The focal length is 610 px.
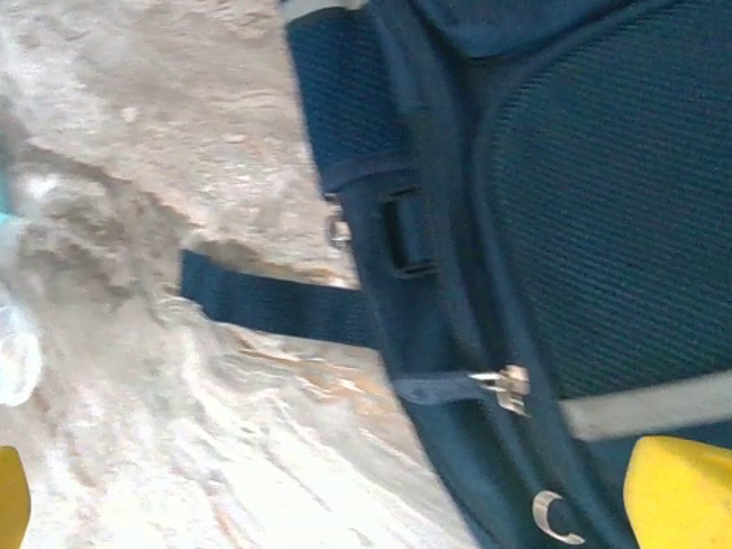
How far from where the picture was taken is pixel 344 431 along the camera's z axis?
25.9 centimetres

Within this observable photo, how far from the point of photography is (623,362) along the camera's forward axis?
15.3cm

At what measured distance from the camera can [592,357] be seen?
0.16 meters

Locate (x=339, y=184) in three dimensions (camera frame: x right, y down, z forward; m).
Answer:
(-0.010, -0.034, 0.231)

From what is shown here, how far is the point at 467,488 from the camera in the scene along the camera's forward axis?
0.19m

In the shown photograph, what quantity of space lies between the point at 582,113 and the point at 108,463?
0.899ft

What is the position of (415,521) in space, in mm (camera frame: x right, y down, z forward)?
(19, 95, 241)

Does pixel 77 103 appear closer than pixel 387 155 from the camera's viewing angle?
No

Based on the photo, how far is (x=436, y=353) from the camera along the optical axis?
200 mm

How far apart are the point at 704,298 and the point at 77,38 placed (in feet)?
1.27

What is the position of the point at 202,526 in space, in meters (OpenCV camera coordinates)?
(-0.075, 0.115, 0.278)

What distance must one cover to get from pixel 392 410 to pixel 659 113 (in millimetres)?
149

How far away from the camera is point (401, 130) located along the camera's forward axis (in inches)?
8.80

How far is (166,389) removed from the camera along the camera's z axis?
0.30 metres

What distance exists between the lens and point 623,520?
0.488ft

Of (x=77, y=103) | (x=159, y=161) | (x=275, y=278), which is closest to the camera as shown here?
(x=275, y=278)

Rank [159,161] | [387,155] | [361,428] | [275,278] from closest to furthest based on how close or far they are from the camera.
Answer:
1. [387,155]
2. [361,428]
3. [275,278]
4. [159,161]

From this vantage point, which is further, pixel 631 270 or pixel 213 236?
pixel 213 236

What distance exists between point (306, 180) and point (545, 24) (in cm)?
13.6

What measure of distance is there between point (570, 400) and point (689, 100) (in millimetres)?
82

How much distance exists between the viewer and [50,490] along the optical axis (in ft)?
1.05

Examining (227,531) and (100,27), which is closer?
(227,531)

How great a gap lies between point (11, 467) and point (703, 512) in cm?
9.6
